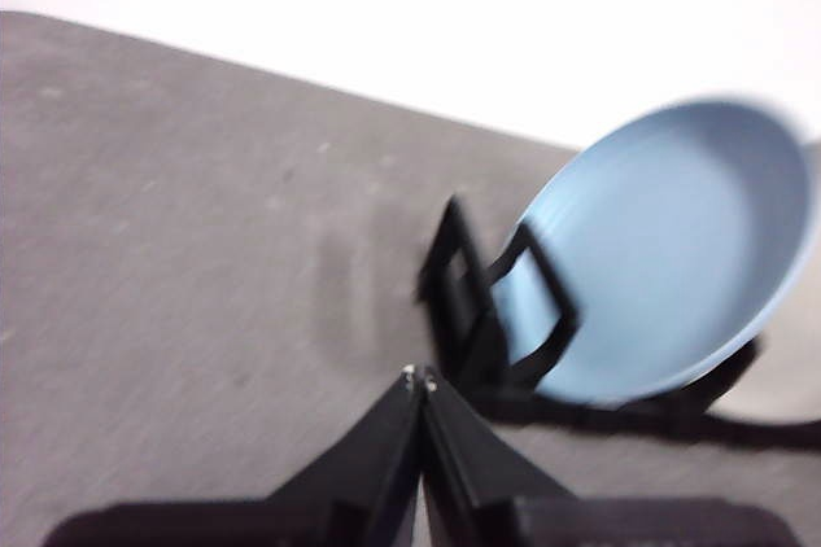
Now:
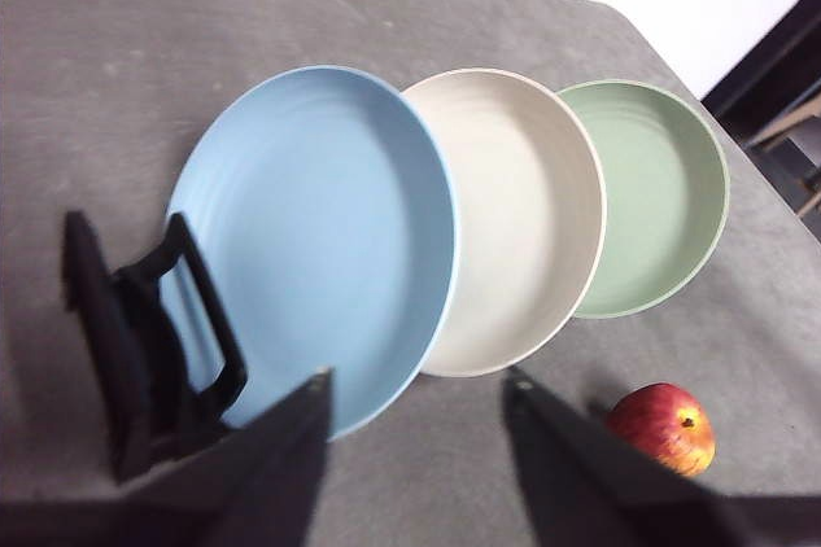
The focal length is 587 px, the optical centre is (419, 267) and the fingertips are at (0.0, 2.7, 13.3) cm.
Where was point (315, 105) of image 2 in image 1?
[660, 141]
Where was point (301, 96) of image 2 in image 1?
[648, 135]
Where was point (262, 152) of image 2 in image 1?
[607, 181]
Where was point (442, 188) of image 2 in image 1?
[800, 181]
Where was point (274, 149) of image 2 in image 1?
[615, 181]
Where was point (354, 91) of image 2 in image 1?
[704, 121]
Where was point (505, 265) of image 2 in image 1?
out of view
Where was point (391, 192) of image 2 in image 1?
[728, 197]
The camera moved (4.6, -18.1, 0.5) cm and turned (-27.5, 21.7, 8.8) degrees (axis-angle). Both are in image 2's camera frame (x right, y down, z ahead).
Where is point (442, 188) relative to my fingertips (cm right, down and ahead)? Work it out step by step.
Match in image 1: (800, 181)
Lens distortion: small
With the camera's turn undone = (800, 181) rotated by (27.5, -21.7, -8.8) degrees = (541, -162)
Shift in y = -162 - 188 = -350 px
Pixels from centre = -162 - 267 = -429 px
Depth = (focal length * move down - pixels from centre * move ahead) / shift = (587 * (-18.1) - (-429) * 0.5) / (-350) = (-10624.7 - (-214.5)) / (-350) = -10410.2 / (-350) = 29.7 cm
Right of the camera = (x - centre x) * depth / focal length = (442 - 419) * 29.7 / 587 = 1.2 cm
Down from the camera = (y - centre y) * depth / focal length = (188 - 267) * 29.7 / 587 = -4.0 cm
From the fingertips = (right, down, depth) - fingertips = (1.2, -4.0, 29.7) - (0.0, 2.7, 13.3) = (1.2, -6.7, 16.4) cm
If I closed now, would that point be between the fingertips? no
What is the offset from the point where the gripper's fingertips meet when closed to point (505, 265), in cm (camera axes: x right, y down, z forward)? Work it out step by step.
Match in image 1: out of view, so can't triangulate
Depth by eye ~ 38.5 cm
Right of the camera = (x - centre x) * depth / focal length = (505 - 419) * 38.5 / 587 = 5.6 cm
Down from the camera = (y - centre y) * depth / focal length = (265 - 267) * 38.5 / 587 = -0.1 cm
From the fingertips = (right, down, depth) - fingertips = (5.6, -0.1, 38.5) - (0.0, 2.7, 13.3) = (5.6, -2.8, 25.2) cm
If I closed now, would that point be between the fingertips? no
